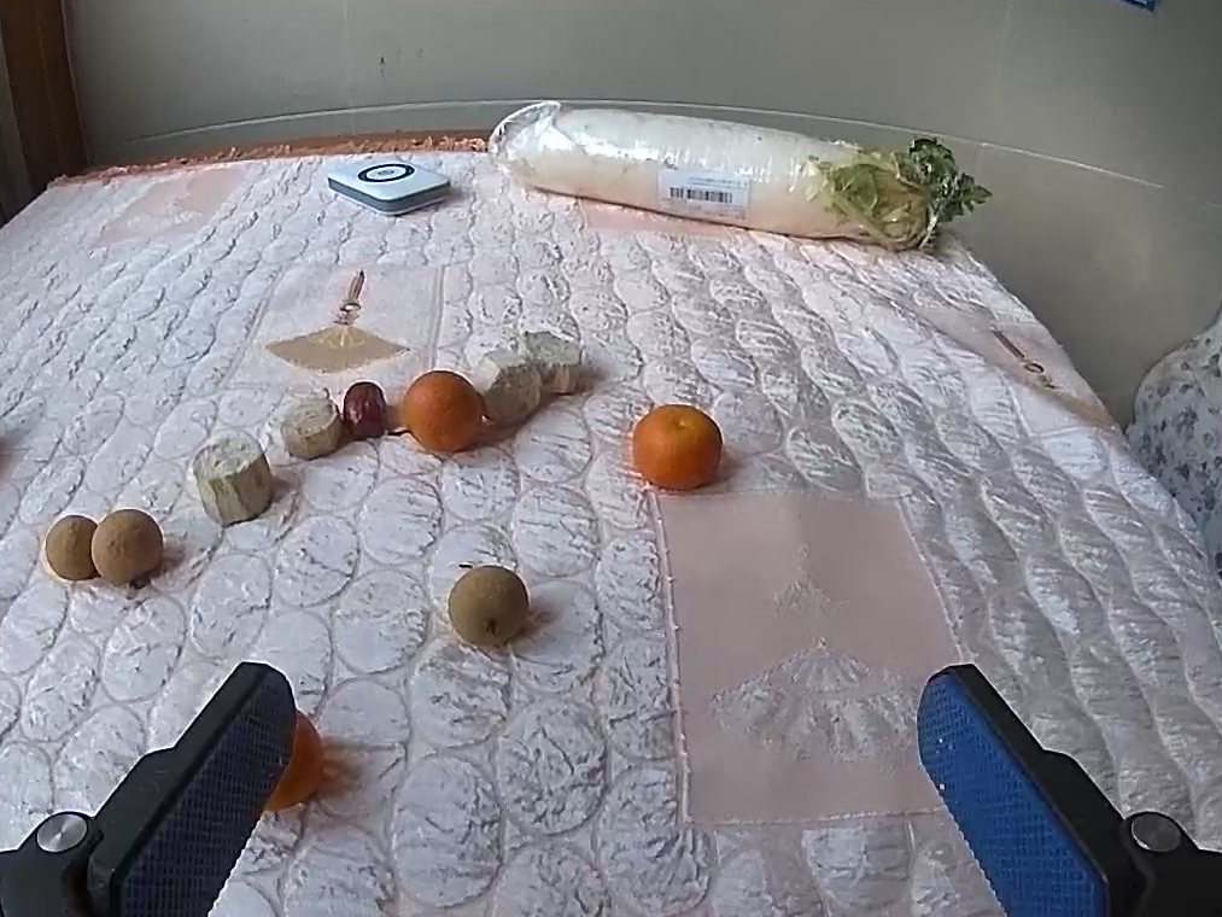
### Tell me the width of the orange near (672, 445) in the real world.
Approximately 3 centimetres.

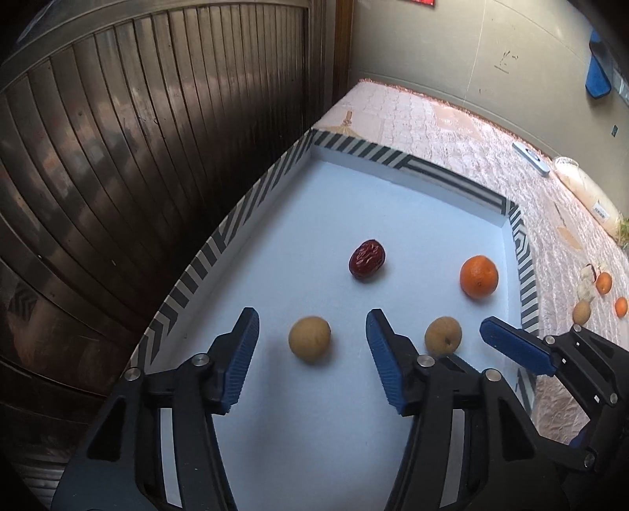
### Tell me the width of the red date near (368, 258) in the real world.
Approximately 3 centimetres.

